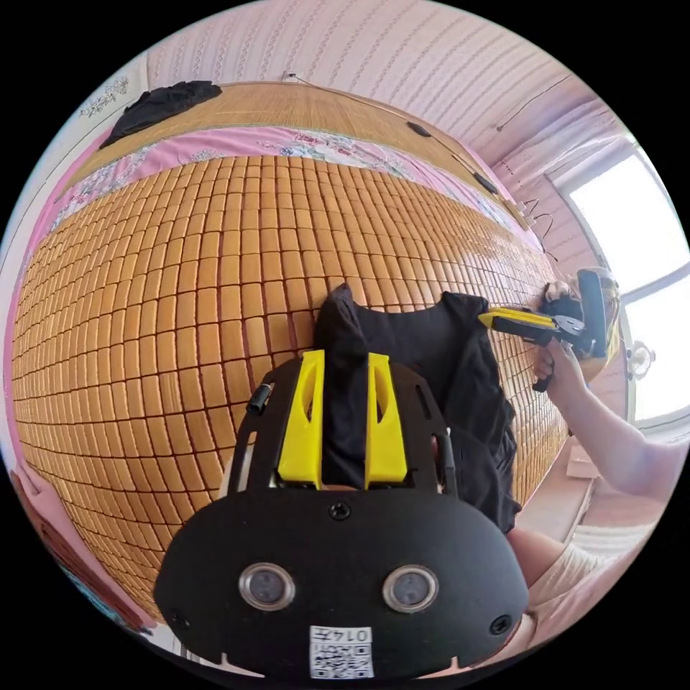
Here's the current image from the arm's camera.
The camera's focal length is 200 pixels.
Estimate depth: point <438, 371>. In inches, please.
Approximately 10.4 inches
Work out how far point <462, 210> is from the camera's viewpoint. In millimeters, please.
Approximately 435 millimeters
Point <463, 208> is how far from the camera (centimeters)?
Approximately 44.1 centimeters
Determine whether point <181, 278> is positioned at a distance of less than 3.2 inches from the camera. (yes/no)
No
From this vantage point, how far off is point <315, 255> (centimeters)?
Approximately 23.8 centimeters
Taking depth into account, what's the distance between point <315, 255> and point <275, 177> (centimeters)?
Approximately 18.2 centimeters
